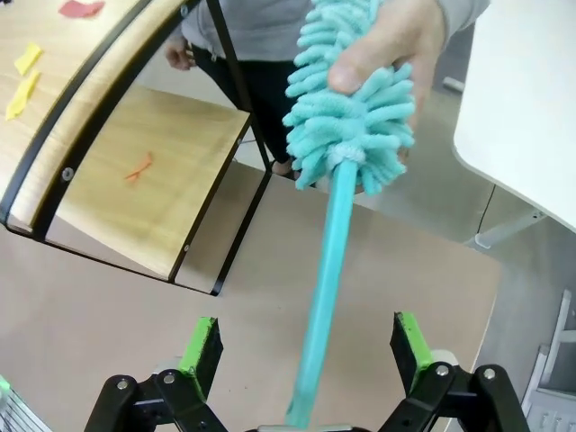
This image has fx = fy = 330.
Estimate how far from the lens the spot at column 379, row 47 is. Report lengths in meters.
0.146 meters

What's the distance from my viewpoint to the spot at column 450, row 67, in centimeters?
137.6 centimeters

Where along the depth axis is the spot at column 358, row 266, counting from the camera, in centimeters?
44.1 centimeters

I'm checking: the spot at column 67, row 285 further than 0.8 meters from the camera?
Nope

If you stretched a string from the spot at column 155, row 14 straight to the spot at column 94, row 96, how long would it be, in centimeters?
6.9 centimeters

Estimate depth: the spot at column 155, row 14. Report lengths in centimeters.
17.5 centimeters

